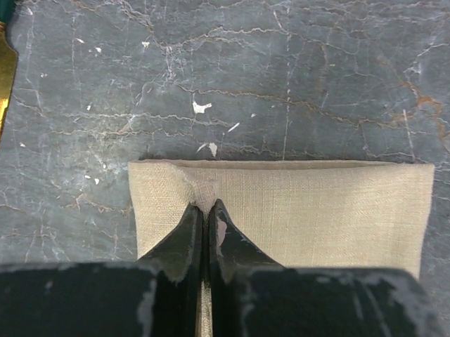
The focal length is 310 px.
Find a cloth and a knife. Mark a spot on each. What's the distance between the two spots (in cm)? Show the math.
Cloth: pixel (329, 213), depth ~ 18.3 cm
Knife: pixel (0, 56), depth ~ 16.4 cm
Gap in the image plane ~ 20.6 cm
Depth gap = 18.3 - 16.4 = 1.9 cm
Total distance = sqrt(gap in the image plane**2 + depth gap**2) = sqrt(20.6**2 + 1.9**2) = 20.7 cm
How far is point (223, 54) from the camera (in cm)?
17.1
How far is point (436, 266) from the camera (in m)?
0.201
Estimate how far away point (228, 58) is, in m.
0.172
